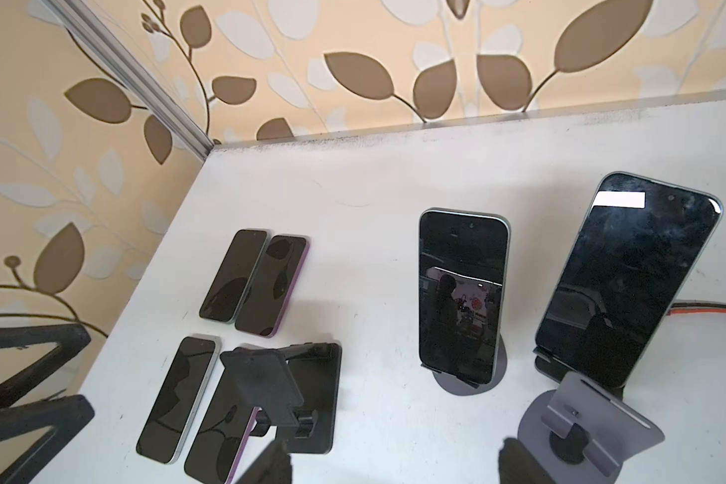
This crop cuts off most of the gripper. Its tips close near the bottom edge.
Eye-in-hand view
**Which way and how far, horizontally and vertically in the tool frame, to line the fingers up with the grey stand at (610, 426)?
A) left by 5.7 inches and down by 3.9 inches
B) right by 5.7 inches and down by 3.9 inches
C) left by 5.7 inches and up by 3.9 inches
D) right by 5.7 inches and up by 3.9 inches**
B

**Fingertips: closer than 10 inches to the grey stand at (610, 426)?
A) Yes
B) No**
A

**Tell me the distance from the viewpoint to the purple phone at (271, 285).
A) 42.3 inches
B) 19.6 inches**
B

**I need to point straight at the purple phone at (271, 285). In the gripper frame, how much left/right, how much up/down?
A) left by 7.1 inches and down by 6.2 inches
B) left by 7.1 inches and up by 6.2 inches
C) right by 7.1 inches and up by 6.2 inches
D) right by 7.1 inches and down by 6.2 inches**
A

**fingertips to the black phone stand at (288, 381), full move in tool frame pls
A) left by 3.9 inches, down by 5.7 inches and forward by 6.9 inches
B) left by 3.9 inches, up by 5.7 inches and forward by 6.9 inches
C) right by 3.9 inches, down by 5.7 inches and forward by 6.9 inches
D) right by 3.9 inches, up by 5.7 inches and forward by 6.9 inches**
A

